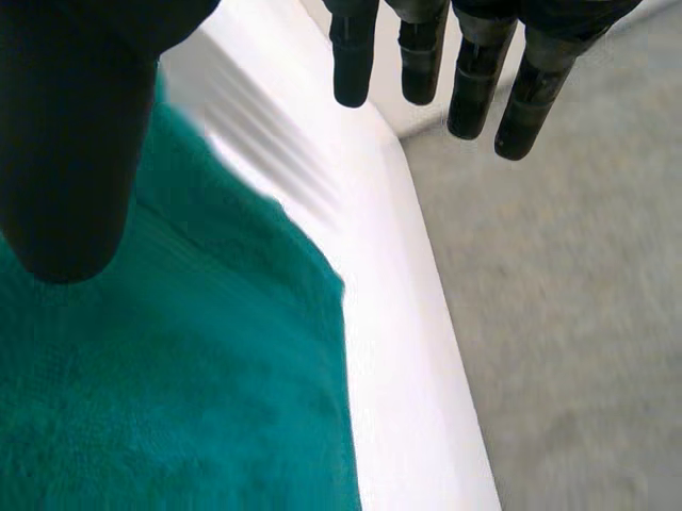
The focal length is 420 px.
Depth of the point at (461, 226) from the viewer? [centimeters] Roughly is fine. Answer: 70
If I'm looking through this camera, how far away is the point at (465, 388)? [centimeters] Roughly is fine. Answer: 59
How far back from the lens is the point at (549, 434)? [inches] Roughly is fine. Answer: 21
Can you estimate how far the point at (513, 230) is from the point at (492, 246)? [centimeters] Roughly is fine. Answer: 4
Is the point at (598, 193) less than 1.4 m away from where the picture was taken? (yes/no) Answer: Yes.
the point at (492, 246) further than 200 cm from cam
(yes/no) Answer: No.
